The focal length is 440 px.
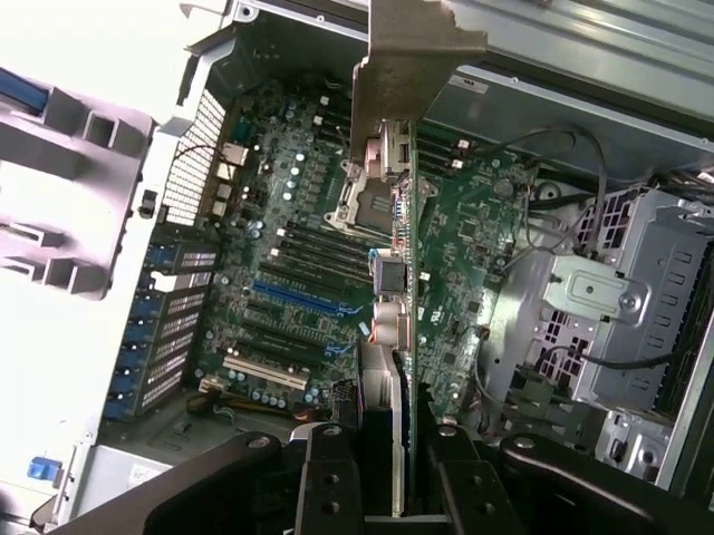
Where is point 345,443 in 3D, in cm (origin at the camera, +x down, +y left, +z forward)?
(3.9, 0.2, 10.1)

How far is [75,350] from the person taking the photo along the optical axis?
0.472 meters

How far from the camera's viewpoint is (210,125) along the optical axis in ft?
1.247

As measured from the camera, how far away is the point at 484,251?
441 mm

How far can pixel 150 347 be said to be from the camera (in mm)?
345

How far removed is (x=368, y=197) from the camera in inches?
17.54

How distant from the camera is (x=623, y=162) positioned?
38.6cm

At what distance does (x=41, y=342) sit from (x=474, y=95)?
503 millimetres

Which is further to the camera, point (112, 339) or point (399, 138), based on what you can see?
point (112, 339)

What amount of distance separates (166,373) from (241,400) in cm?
8.0

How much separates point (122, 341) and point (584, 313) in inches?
14.34

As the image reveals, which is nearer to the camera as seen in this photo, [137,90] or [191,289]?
[191,289]

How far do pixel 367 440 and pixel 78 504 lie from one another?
310mm

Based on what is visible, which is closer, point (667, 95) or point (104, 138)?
point (104, 138)

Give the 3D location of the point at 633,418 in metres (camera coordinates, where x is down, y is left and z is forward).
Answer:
(0.108, -0.206, 0.322)

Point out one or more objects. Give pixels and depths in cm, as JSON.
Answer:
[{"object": "metal drive cage", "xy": [608, 302], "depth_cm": 37.1}, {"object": "gpu", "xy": [401, 280], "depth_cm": 12.9}]

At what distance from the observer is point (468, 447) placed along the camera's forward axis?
0.104m

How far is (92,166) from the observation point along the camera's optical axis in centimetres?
46.1
